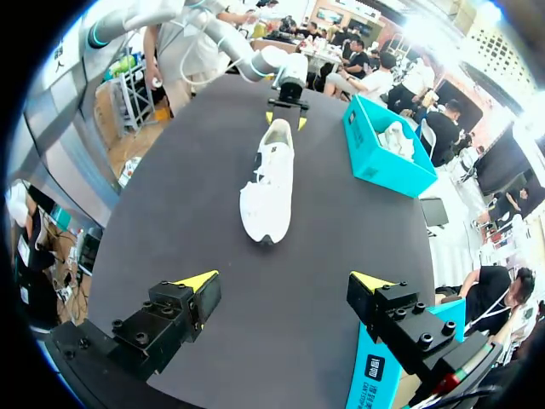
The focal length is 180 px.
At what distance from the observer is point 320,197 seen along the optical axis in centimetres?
45.7

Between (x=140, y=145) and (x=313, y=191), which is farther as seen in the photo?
(x=140, y=145)

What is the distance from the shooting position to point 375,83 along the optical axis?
155.4cm

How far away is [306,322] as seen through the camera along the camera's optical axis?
0.304m

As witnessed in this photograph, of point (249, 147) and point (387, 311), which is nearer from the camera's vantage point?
point (387, 311)

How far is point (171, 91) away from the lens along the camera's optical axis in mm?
739

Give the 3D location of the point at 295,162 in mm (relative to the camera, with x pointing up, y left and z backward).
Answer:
(134, -29, -497)

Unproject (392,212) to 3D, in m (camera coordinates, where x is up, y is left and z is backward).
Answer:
(-0.009, -0.344, -0.498)

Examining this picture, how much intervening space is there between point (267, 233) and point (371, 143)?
0.380m

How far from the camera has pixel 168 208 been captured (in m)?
0.349

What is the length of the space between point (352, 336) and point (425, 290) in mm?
302

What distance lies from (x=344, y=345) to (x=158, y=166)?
634mm

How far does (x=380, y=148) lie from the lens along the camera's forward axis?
0.410 metres

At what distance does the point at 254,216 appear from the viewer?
0.327 meters

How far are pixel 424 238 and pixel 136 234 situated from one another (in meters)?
0.847

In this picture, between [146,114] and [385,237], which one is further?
[146,114]

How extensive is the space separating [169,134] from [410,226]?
0.851 meters

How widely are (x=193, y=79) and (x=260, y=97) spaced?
556 mm

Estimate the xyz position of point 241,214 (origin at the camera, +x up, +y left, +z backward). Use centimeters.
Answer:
(-1.0, 9.5, -38.5)

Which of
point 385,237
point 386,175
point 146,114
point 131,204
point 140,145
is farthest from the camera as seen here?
point 146,114

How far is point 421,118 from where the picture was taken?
3.211 m

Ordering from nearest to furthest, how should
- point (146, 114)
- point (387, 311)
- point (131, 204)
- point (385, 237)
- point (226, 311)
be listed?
point (387, 311)
point (226, 311)
point (131, 204)
point (385, 237)
point (146, 114)

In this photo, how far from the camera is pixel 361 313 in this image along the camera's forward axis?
0.270 ft
